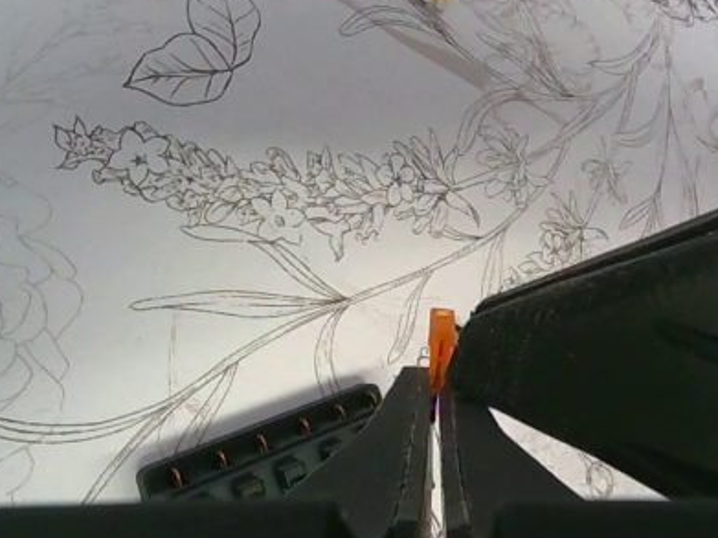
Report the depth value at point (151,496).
Roughly 23.3 cm.

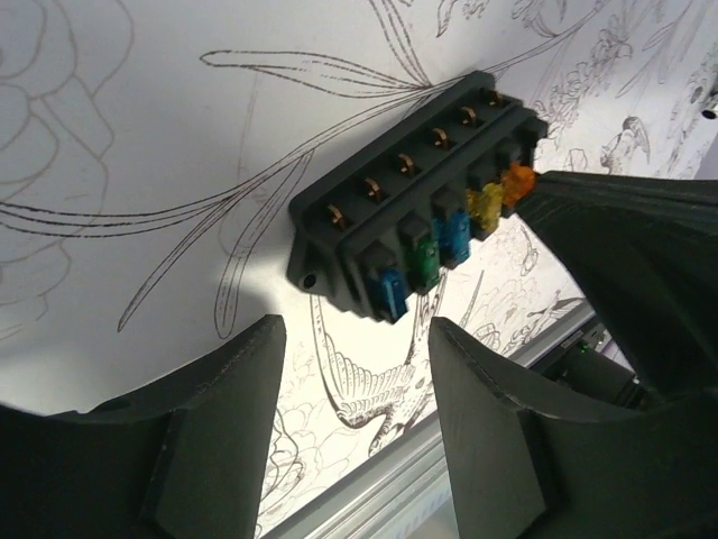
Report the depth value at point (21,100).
Roughly 8.2 cm.

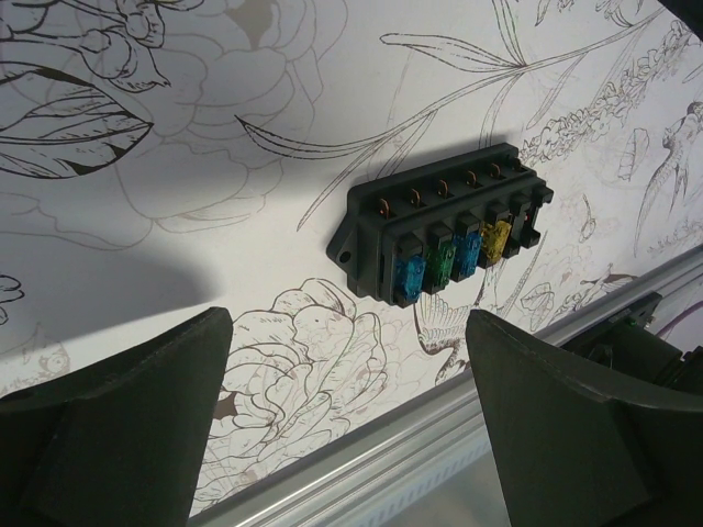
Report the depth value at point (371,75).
Roughly 14.8 cm.

